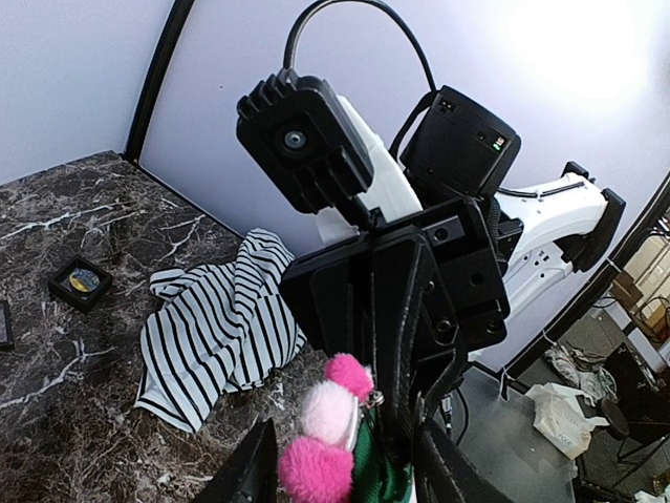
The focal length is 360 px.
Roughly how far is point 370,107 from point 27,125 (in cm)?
61.4

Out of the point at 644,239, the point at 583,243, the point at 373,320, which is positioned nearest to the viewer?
the point at 373,320

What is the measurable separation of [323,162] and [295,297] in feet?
0.212

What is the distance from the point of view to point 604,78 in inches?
17.89

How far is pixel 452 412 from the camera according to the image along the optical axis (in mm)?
565

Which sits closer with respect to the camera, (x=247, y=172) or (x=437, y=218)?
(x=437, y=218)

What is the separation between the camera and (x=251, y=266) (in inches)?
22.14

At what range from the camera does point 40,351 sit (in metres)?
0.307

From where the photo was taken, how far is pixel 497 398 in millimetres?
670

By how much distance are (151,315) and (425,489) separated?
43.5 cm

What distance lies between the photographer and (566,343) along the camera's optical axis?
3.035 m

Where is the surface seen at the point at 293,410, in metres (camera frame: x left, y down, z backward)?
(0.055, 0.209, -0.444)

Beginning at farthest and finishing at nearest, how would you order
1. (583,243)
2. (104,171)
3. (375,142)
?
(104,171), (583,243), (375,142)

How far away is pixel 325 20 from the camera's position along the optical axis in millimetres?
552

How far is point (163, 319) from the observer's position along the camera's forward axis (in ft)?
1.384

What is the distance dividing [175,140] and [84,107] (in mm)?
226

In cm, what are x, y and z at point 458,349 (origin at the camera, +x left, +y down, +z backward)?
(-5.4, 4.2, -14.7)

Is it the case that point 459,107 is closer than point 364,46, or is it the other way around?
point 459,107

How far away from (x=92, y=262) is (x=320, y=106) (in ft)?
1.612

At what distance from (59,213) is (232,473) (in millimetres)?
608

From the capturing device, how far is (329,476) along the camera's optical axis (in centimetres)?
6.9

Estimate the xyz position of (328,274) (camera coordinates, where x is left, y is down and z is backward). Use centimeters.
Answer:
(0.3, 0.9, -14.8)

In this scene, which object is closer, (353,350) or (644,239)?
(353,350)
